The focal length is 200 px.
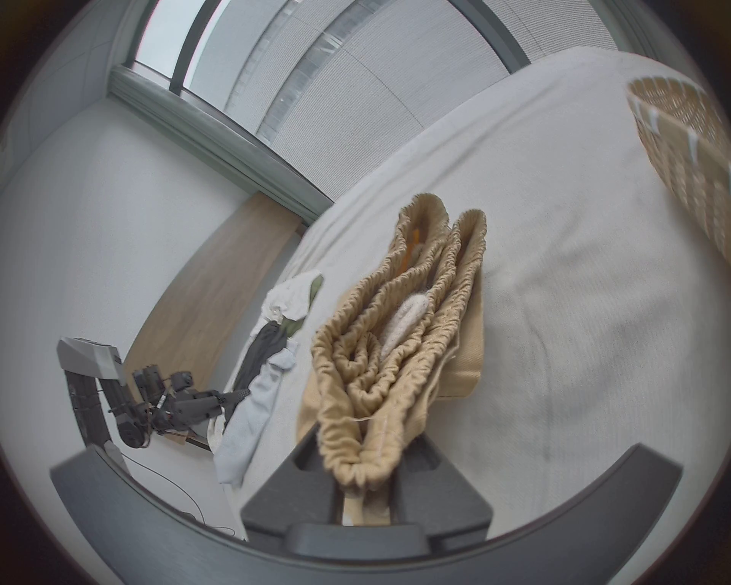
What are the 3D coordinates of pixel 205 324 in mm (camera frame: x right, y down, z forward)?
(-758, 146, 776)

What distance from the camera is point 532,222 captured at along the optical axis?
0.480ft

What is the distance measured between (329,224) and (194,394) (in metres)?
0.784

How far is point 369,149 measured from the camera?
0.998m

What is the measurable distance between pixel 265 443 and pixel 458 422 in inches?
14.07

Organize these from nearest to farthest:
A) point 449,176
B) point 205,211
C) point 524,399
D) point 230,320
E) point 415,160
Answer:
point 524,399 < point 449,176 < point 415,160 < point 230,320 < point 205,211

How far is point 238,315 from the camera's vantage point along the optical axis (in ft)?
2.928

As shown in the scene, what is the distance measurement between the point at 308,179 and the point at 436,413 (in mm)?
1479

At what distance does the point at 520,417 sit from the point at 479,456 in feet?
0.119

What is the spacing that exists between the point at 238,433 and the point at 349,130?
4.602 feet

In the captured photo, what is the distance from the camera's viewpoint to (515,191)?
0.179 metres

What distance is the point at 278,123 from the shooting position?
3.103ft

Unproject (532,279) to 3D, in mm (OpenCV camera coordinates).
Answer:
(133, -11, 127)

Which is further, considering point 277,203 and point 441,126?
point 277,203

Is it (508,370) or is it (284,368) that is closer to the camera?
(508,370)

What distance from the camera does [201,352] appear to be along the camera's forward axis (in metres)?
0.727

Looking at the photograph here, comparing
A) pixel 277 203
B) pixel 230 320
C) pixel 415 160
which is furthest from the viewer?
pixel 277 203

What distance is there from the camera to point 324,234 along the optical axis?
2.662 feet

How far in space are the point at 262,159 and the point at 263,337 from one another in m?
1.135

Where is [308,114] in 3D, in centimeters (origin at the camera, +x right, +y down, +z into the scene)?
(-32.7, -104.5, 88.7)

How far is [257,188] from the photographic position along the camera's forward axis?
1157mm

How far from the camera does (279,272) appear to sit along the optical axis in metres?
1.192

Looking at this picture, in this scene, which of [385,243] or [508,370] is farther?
[385,243]
